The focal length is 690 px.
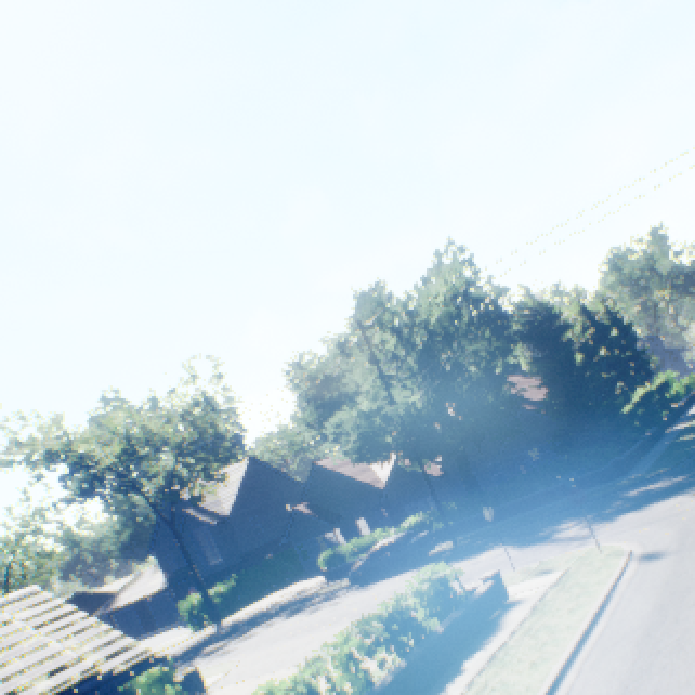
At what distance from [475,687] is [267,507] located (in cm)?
5188

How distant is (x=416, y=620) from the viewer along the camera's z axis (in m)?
15.5

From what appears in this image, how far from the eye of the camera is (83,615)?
13968 mm

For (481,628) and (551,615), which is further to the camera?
(481,628)

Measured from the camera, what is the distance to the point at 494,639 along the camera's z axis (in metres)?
14.7

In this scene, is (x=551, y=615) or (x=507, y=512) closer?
(x=551, y=615)

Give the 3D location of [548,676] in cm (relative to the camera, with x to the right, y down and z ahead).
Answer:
(355, 583, 1109)

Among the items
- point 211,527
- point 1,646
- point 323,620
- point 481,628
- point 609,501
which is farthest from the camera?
point 211,527

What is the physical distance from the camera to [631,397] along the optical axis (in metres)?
42.6

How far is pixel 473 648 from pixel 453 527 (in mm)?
21558

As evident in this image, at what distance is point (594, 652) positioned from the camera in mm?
11519

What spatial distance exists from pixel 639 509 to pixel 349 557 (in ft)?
72.2

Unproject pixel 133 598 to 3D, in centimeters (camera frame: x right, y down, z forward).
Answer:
(-1974, 2377, 6491)

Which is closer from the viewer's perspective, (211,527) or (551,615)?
(551,615)

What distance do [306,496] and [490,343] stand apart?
23.4 m

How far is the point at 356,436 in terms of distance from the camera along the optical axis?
120 ft

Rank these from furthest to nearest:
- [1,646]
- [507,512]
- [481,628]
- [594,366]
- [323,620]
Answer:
1. [594,366]
2. [507,512]
3. [323,620]
4. [481,628]
5. [1,646]

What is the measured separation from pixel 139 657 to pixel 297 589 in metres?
34.3

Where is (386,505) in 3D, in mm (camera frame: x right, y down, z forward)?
(2962, 11846, 50070)

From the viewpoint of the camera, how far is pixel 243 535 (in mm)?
58932

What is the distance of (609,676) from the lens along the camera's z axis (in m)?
10.2

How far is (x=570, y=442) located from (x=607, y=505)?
8861mm

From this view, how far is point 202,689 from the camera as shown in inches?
959
